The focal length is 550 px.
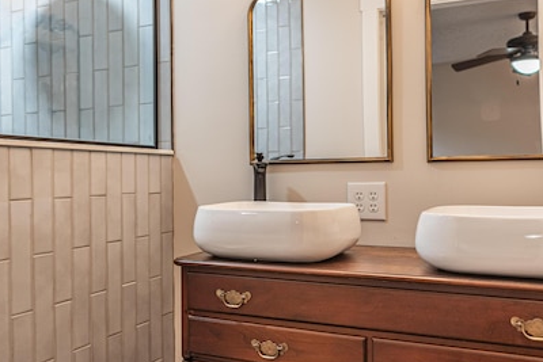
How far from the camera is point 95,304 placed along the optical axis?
1690mm

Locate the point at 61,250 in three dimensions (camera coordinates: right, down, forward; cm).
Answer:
(-61, 20, 155)

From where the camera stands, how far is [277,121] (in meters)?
1.93

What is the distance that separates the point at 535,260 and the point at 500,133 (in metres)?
0.52

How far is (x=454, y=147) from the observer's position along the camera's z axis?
5.56 ft

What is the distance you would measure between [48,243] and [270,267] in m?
0.63

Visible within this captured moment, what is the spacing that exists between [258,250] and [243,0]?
0.97 metres

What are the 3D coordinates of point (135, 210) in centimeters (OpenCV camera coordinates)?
(-47, 10, 187)

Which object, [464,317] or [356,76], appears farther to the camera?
[356,76]

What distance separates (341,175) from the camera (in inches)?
72.8

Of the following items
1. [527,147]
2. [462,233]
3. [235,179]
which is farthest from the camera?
[235,179]

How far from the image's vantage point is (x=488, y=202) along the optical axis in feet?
5.48

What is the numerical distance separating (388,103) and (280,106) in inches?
14.8

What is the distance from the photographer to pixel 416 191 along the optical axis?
69.0 inches

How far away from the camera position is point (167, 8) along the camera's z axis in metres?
2.11

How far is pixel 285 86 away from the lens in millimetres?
1910

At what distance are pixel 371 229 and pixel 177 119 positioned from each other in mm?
849

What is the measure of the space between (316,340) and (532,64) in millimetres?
998

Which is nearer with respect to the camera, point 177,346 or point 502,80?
point 502,80

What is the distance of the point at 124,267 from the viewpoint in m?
1.81

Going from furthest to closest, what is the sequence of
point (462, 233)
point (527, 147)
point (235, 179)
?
point (235, 179) → point (527, 147) → point (462, 233)

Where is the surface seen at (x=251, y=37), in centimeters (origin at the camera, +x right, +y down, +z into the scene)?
(-7, -52, 195)

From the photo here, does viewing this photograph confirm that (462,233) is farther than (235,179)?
No
